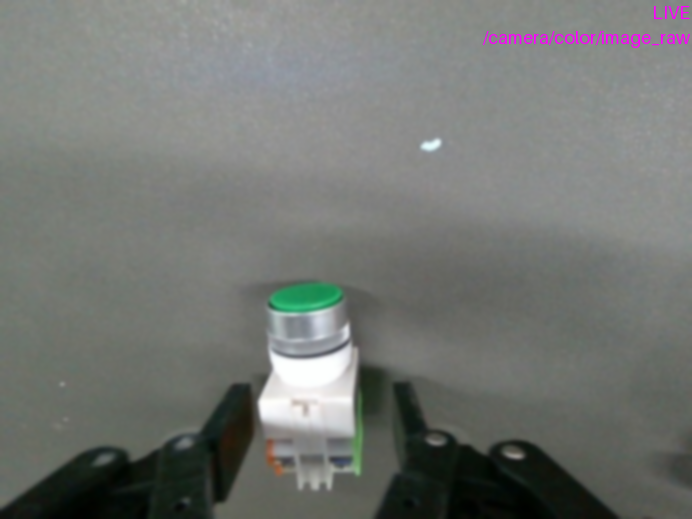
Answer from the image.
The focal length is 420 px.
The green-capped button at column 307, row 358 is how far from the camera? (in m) Approximately 0.132 m.
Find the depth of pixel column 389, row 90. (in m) About 0.138 m from the camera.
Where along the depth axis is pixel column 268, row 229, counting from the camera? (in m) Close to 0.154 m.
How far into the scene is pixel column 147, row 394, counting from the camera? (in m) Pixel column 147, row 394 sits about 0.175 m away.
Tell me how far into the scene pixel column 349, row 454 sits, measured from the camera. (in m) That's 0.136 m.
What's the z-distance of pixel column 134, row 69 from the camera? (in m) Maybe 0.141 m.
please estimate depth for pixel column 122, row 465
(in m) Roughly 0.106 m from the viewpoint.
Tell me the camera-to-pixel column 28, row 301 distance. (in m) The depth is 0.167 m.
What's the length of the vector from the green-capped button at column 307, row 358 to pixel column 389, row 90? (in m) approx 0.092 m
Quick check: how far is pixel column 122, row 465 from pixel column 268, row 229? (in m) roughly 0.085 m
